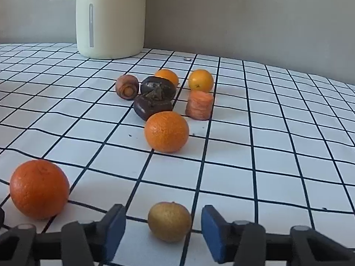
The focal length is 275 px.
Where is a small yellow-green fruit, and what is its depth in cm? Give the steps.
Position in the image: (169, 222)
Opposite edges: (147, 222), (191, 222)
Size in pixels = 191 - 147 = 44 px
Physical size ≈ 2.8 cm
Depth = focal length × physical size / size in pixels = 275 × 2.8 / 44 = 17.5 cm
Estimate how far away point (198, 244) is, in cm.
17.1
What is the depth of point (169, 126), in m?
0.239
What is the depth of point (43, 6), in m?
0.573
